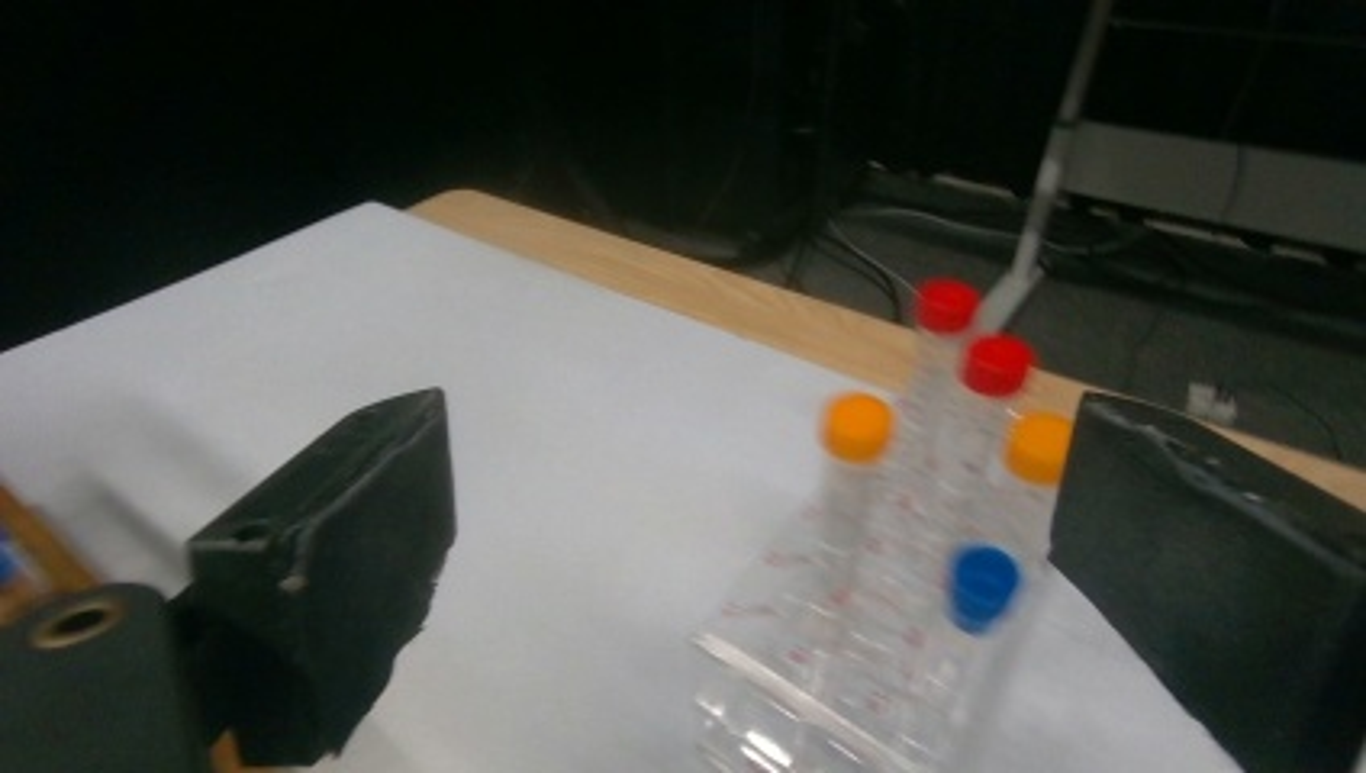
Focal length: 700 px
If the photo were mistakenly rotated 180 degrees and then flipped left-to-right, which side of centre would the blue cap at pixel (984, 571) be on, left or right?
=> right
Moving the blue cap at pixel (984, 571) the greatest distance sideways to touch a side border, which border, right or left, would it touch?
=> left
